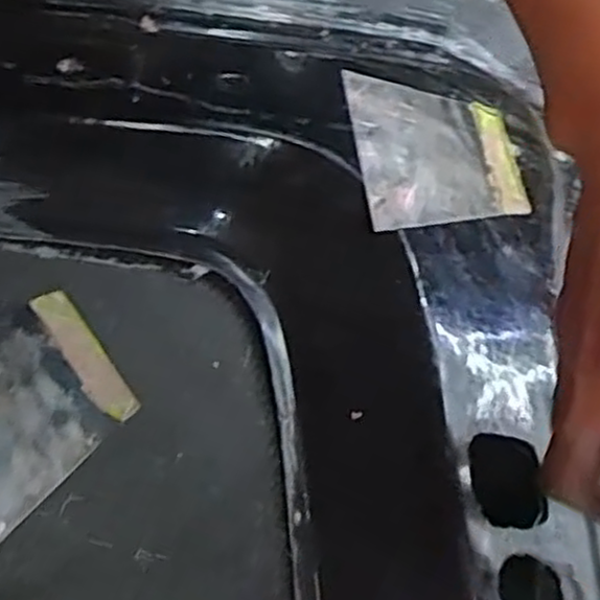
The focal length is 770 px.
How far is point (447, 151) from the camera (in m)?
0.449
